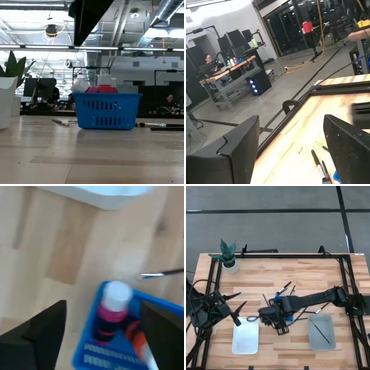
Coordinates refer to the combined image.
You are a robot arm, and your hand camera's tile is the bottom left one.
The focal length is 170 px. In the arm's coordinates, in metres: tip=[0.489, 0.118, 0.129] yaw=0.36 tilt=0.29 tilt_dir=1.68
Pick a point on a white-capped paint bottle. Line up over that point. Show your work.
White-capped paint bottle: pixel (113, 311)
Where the gripper would land: (88, 283)
Error right in the picture ≈ 0.022 m
Error up in the picture ≈ -0.022 m
Picture right, in the arm's axes = (cos(yaw), sin(yaw)) = (cos(0.36), sin(0.36)) = (0.936, 0.352)
Picture up, in the arm's axes = (-sin(yaw), cos(yaw)) = (-0.352, 0.936)
Move = error right × picture right + error up × picture up = 0.022 × (0.936, 0.352) + (-0.022) × (-0.352, 0.936) = (0.028, -0.013) m
New position = tip + move = (0.489, 0.118) + (0.028, -0.013) = (0.517, 0.105) m
Distance to move = √(0.028² + (-0.013)²) = 0.031 m
Already lined up (within 0.02 m)? 0.031 ≥ 0.02, so no
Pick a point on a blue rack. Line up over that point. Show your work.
Blue rack: pixel (117, 348)
Where the gripper would land: (88, 283)
Error right in the picture ≈ 0.047 m
Error up in the picture ≈ -0.103 m
Picture right, in the arm's axes = (cos(yaw), sin(yaw)) = (cos(0.36), sin(0.36)) = (0.936, 0.352)
Picture up, in the arm's axes = (-sin(yaw), cos(yaw)) = (-0.352, 0.936)
Move = error right × picture right + error up × picture up = 0.047 × (0.936, 0.352) + (-0.103) × (-0.352, 0.936) = (0.080, -0.080) m
New position = tip + move = (0.489, 0.118) + (0.080, -0.080) = (0.569, 0.038) m
Distance to move = √(0.080² + (-0.080)²) = 0.113 m
Already lined up (within 0.02 m)? 0.113 ≥ 0.02, so no
